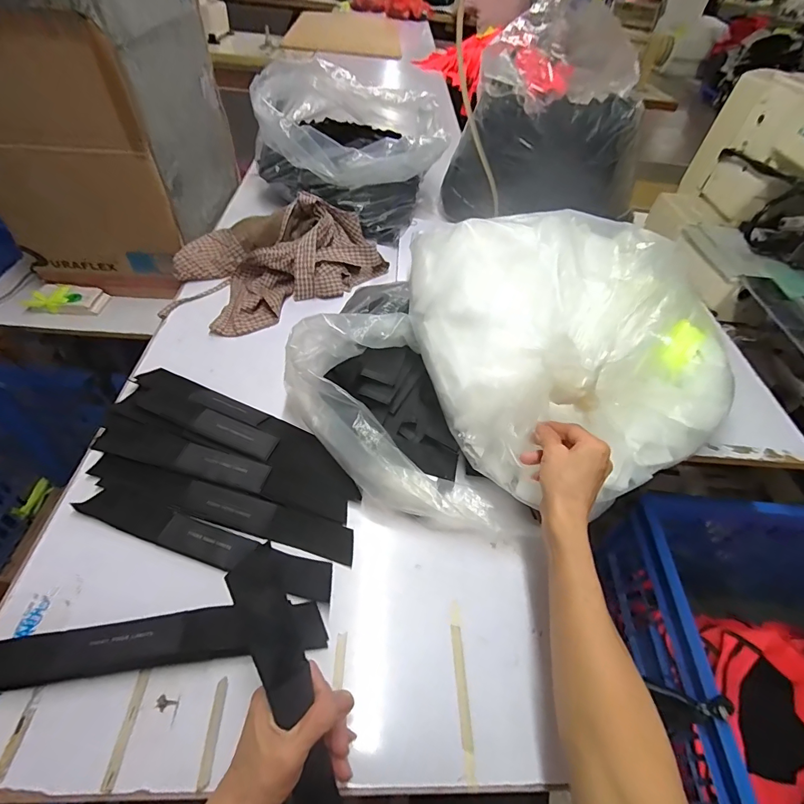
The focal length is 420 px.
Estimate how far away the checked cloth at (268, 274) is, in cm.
77.7
